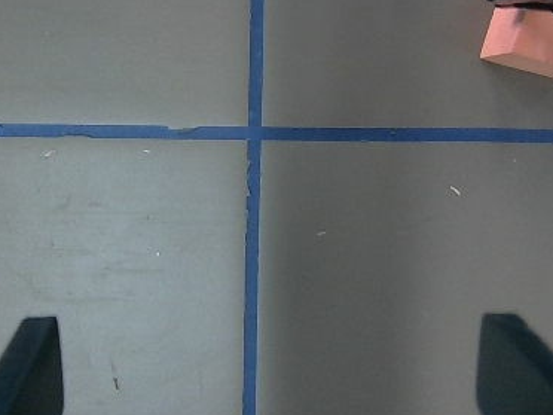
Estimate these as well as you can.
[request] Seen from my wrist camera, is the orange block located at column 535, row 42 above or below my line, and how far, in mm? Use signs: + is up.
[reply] 53
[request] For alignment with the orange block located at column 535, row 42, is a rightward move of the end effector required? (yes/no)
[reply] Yes.
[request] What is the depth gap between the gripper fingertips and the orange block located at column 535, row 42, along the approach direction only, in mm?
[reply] 301
